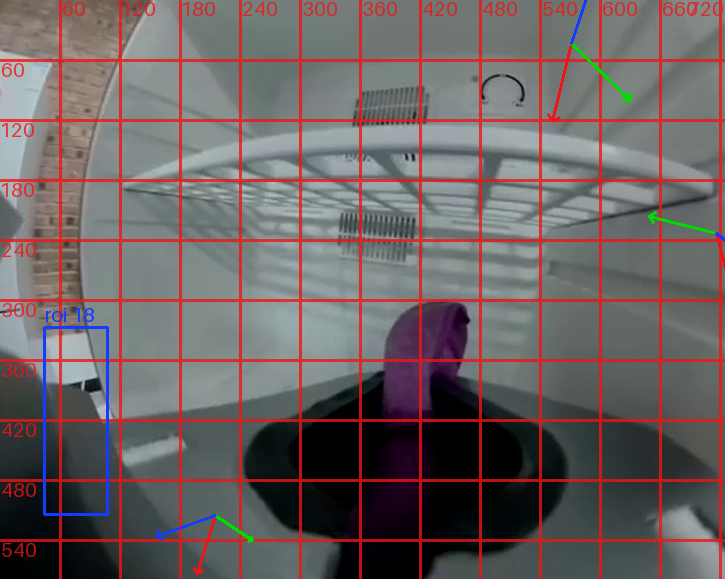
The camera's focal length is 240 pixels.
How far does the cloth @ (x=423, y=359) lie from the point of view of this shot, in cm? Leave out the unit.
10.1
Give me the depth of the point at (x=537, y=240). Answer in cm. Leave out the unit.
17.3
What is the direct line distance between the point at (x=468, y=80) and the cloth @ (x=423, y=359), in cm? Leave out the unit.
25.0
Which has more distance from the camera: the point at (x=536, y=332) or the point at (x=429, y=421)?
point at (x=536, y=332)
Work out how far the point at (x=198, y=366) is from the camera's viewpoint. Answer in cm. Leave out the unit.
26.4
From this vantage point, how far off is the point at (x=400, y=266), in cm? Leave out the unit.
23.9
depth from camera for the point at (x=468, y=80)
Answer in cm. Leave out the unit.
16.2
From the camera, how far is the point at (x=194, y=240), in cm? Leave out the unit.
24.4
